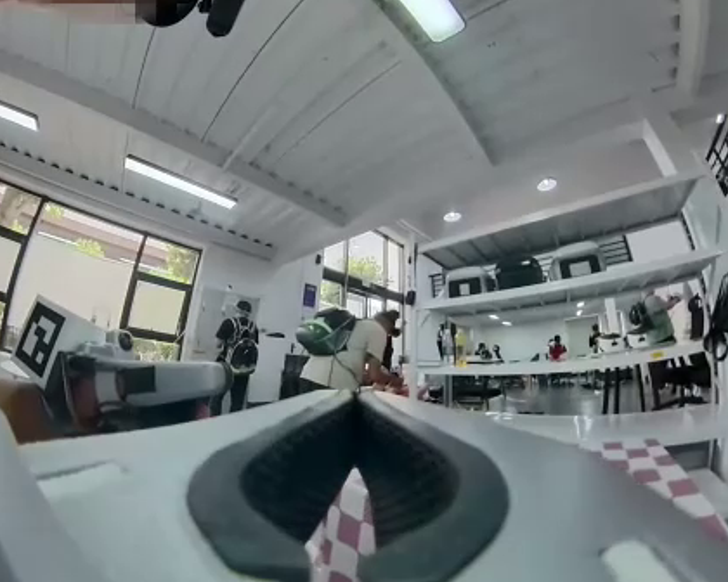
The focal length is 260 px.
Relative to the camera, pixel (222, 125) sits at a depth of 202cm.
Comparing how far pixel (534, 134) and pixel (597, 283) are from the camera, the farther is pixel (534, 134).
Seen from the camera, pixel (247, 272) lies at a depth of 458cm.
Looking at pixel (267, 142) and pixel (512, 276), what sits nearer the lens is pixel (512, 276).
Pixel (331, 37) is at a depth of 129cm.
